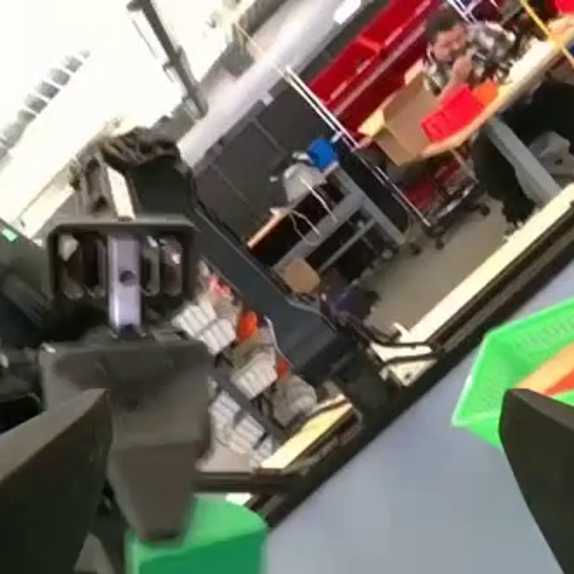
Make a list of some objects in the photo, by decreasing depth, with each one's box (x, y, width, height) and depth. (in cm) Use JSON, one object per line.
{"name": "cardboard box", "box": [373, 73, 64, 92], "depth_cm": 277.5}
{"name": "red plastic bin", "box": [421, 85, 65, 57], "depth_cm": 236.9}

